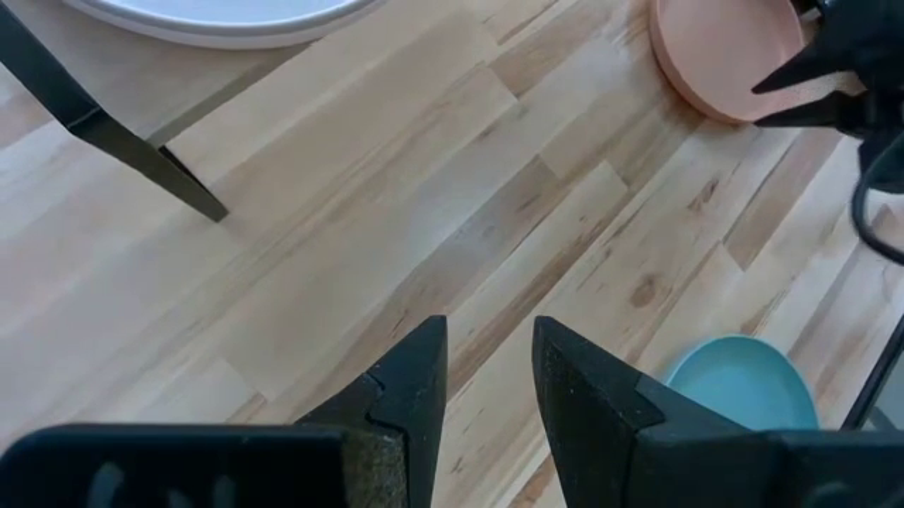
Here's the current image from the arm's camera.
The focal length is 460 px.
[request] teleop check: sideways distance from claw to the blue plate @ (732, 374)? A rough figure will do.
[reply] 24 centimeters right
[request] What's the depth to the blue plate? A rough figure will do.
[reply] 42 centimeters
